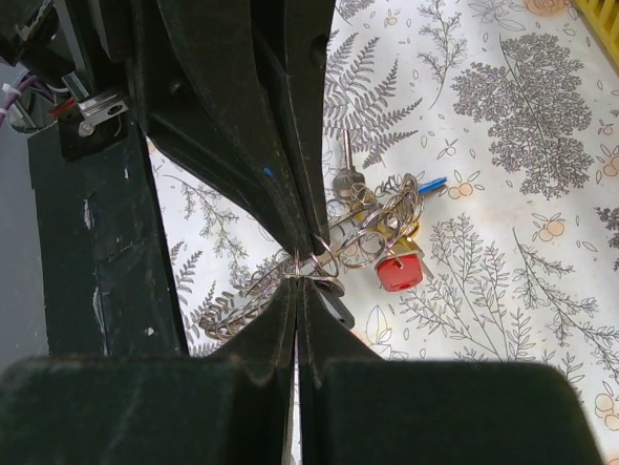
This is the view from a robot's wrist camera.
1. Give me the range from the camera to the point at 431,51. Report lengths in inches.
About 12.9 inches
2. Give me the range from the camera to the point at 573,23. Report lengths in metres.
About 0.305 metres
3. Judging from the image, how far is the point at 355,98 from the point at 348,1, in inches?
About 4.0 inches
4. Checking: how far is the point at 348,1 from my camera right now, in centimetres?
About 36.5 centimetres
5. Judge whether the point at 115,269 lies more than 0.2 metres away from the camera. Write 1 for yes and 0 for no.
1
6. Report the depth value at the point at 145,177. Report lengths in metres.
About 0.370 metres
